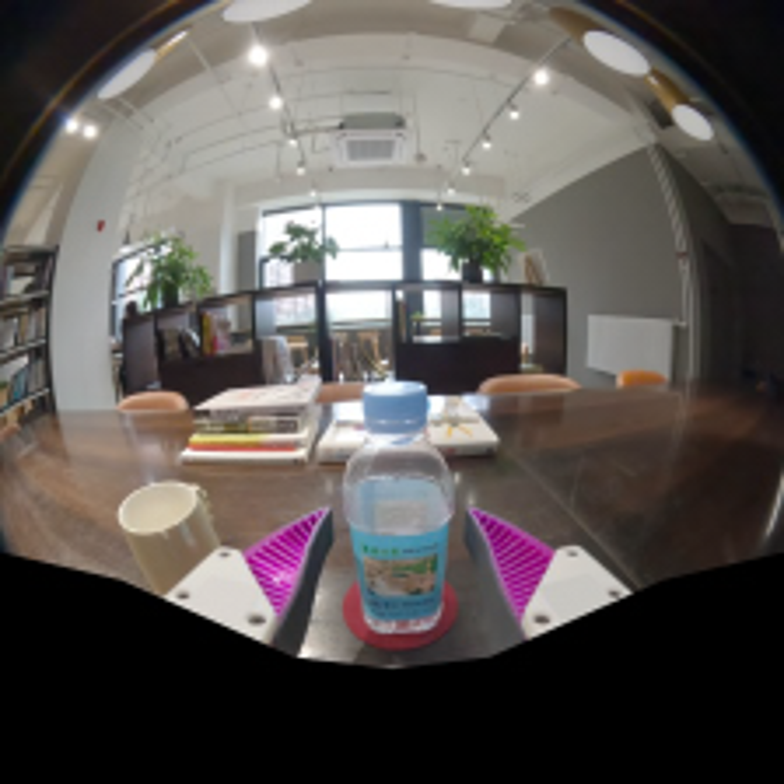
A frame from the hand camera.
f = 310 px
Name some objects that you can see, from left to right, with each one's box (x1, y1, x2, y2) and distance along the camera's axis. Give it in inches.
- orange chair: [116, 392, 189, 413], 33.1 in
- beige mug: [119, 483, 220, 595], 7.8 in
- green potted plant: [126, 234, 214, 308], 57.5 in
- book: [182, 406, 322, 466], 17.8 in
- book: [192, 410, 308, 434], 19.6 in
- book: [196, 374, 322, 420], 21.4 in
- green potted plant: [270, 220, 340, 284], 65.9 in
- book: [315, 413, 500, 462], 19.0 in
- orange chair: [318, 382, 364, 402], 35.7 in
- ceiling air conditioner: [332, 112, 406, 168], 101.2 in
- clear plastic water bottle: [343, 382, 455, 634], 5.5 in
- red round coaster: [343, 581, 458, 651], 7.6 in
- green potted plant: [427, 206, 525, 284], 65.7 in
- orange chair: [480, 374, 581, 396], 36.1 in
- orange chair: [616, 371, 668, 388], 39.2 in

